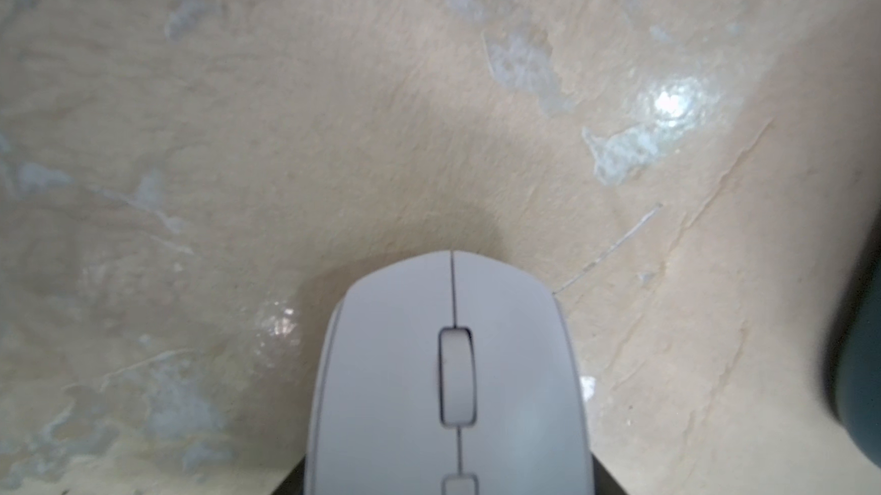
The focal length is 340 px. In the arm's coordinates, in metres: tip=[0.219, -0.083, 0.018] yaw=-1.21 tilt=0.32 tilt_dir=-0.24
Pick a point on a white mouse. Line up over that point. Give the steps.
White mouse: pixel (449, 468)
Where the gripper would land: (449, 436)
Offset right in the picture ≈ -0.007 m
Offset up in the picture ≈ 0.022 m (as if seen from straight overhead; perspective puts the point's pixel below the landing spot)
Picture right, in the arm's axes = (cos(yaw), sin(yaw)) = (cos(-1.21), sin(-1.21)) = (0.353, -0.936)
Picture up, in the arm's axes = (-sin(yaw), cos(yaw)) = (0.936, 0.353)
Move = offset right × picture right + offset up × picture up = -0.007 × (0.353, -0.936) + 0.022 × (0.936, 0.353) = (0.018, 0.014) m
New position = tip + move = (0.219, -0.083) + (0.018, 0.014) = (0.237, -0.069) m
Distance to move = √(0.018² + 0.014²) = 0.023 m
Lined up to begin with (within 0.02 m)? 0.023 ≥ 0.02, so no
